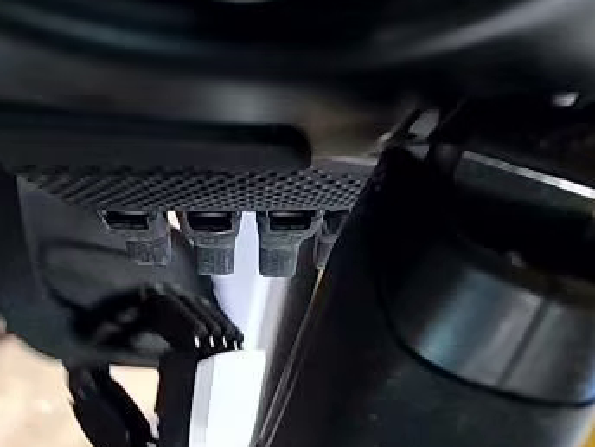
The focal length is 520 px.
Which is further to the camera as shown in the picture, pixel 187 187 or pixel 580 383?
pixel 187 187

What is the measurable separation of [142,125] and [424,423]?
0.158 feet

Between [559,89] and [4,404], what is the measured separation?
413 mm

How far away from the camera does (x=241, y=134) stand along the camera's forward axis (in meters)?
0.063

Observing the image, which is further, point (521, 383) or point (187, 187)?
point (187, 187)

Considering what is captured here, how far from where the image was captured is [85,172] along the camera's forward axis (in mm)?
80

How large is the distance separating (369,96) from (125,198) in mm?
49

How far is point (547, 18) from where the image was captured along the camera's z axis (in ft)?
0.163

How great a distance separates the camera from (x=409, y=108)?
0.059 metres

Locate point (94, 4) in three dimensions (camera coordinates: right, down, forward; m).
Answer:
(-0.019, -0.020, 0.050)

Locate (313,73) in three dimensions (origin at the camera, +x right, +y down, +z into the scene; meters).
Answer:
(0.001, -0.014, 0.054)

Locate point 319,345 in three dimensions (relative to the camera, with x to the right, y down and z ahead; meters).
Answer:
(0.003, 0.016, 0.068)

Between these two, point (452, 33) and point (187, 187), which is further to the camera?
point (187, 187)

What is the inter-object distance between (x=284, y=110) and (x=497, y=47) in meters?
0.021

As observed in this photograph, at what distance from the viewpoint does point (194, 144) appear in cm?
6.5

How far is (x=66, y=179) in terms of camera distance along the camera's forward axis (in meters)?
0.081

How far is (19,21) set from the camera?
0.164 feet

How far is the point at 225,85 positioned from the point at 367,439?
0.145 feet

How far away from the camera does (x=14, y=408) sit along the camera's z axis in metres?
0.364

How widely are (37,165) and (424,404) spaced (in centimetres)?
5.8

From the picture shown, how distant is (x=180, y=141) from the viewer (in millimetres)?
64
